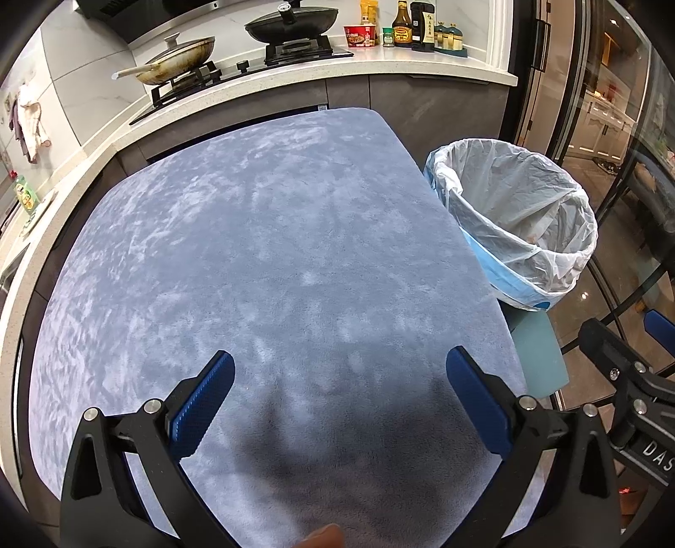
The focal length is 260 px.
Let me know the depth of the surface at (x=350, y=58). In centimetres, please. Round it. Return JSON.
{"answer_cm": 54}
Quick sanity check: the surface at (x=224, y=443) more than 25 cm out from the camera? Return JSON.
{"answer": false}
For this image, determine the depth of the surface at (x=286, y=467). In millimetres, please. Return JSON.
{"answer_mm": 132}
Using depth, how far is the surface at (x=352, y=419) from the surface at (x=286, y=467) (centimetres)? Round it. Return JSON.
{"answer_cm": 6}
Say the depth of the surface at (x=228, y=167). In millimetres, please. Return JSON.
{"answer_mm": 342}
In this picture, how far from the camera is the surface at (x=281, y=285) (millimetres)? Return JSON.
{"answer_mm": 211}
